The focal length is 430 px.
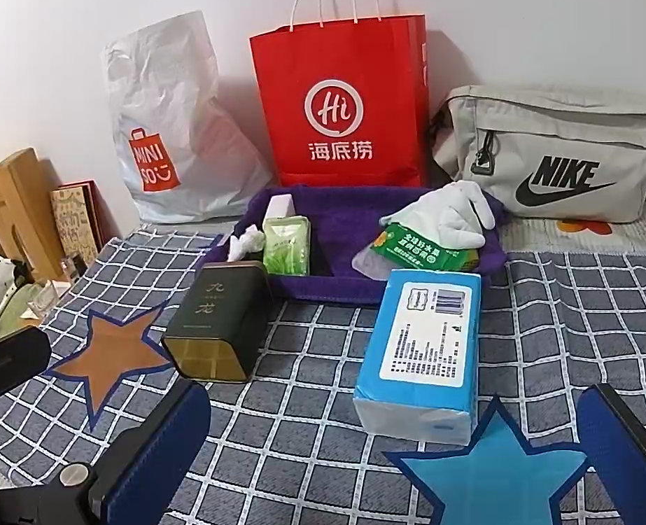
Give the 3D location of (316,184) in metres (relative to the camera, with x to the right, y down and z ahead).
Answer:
(-0.011, -0.119, 0.655)

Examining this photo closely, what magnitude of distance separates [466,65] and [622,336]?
1.511 ft

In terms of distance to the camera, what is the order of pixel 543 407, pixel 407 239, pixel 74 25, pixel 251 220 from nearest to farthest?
pixel 543 407 → pixel 407 239 → pixel 251 220 → pixel 74 25

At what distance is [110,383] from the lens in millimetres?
429

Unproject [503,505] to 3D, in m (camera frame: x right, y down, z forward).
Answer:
(0.124, 0.178, 0.257)

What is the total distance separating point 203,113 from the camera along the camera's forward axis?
574 mm

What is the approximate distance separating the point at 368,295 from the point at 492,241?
160 millimetres

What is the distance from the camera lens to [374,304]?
18.46 inches

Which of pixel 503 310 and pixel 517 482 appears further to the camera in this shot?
pixel 503 310

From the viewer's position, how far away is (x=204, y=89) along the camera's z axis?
0.56m

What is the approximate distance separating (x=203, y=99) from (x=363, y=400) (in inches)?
18.34

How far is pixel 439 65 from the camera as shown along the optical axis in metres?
0.60

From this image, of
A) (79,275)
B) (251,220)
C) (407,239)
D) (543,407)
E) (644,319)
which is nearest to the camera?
(543,407)

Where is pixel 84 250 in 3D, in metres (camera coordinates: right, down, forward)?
(-0.616, -0.030, 0.985)

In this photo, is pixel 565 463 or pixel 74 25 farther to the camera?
pixel 74 25

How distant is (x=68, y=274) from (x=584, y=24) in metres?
1.15

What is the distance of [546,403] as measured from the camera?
0.32 meters

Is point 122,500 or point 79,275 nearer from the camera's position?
point 122,500

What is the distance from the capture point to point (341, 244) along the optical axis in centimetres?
56.6

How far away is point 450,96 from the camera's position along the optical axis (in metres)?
0.55

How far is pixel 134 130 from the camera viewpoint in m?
0.58

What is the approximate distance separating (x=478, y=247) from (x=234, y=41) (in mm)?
538

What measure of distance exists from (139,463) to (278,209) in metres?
0.50
